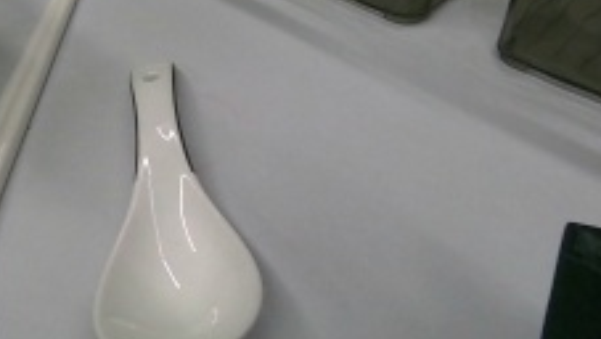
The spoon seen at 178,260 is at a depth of 15.7 cm.
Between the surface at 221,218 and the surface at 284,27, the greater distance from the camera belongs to the surface at 284,27.
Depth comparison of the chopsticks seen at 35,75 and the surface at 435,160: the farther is the chopsticks seen at 35,75.
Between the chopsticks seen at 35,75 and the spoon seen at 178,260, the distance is 11.8 cm.
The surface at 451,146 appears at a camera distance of 19.3 cm.
